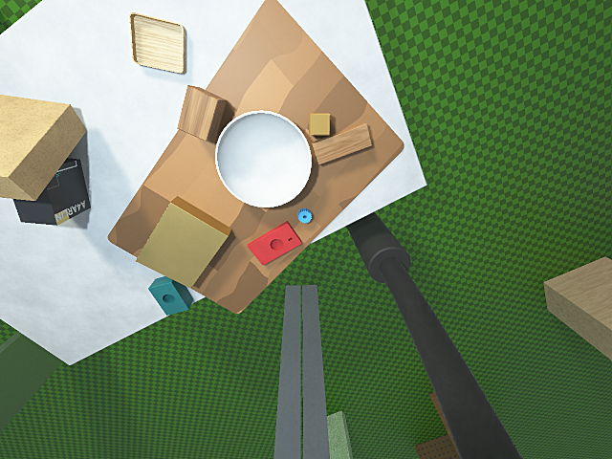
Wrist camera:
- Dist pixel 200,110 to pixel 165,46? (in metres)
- 0.114 m
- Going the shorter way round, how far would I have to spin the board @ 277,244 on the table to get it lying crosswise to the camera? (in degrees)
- 31 deg
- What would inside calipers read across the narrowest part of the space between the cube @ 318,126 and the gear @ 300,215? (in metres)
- 0.133 m
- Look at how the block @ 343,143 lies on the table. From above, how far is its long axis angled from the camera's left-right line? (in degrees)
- 19 deg
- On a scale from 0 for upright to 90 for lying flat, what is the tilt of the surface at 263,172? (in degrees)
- 90 deg
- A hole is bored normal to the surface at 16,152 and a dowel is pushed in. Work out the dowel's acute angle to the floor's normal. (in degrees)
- 58 deg
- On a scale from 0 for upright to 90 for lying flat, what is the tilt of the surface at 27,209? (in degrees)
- 90 deg
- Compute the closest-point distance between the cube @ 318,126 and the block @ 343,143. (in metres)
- 0.005 m
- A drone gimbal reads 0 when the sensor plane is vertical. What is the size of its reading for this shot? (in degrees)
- 64 deg
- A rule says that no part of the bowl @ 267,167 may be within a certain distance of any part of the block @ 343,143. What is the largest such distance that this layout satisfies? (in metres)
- 0.013 m
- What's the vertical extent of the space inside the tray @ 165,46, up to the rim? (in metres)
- 0.009 m
